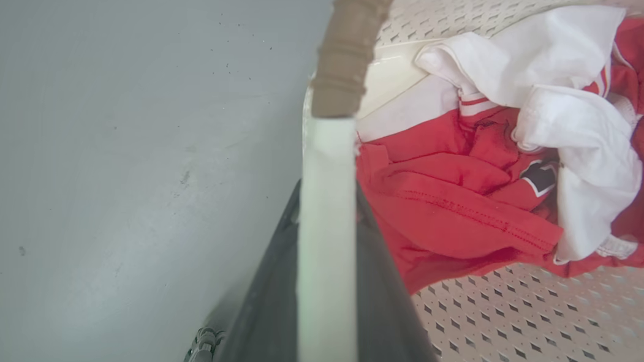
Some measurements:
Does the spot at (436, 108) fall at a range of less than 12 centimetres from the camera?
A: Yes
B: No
B
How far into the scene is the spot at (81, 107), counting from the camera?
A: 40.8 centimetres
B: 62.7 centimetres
A
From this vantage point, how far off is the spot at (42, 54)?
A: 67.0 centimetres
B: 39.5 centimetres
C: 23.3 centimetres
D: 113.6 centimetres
B
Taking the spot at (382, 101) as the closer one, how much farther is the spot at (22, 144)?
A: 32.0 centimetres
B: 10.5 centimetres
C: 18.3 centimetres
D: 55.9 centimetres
C
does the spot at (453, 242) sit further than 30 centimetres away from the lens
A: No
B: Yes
A
